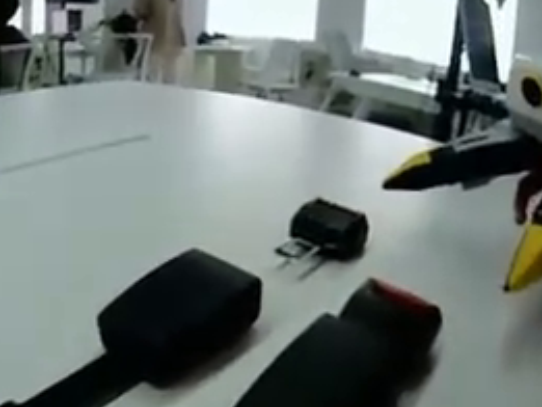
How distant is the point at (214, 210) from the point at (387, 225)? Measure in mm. 147 mm
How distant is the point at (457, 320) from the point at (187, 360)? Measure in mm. 168 mm
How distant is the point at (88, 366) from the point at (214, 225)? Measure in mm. 171 mm
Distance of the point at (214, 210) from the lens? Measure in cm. 35.3 cm
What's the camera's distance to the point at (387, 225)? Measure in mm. 369 mm
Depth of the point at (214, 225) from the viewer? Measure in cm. 32.8 cm
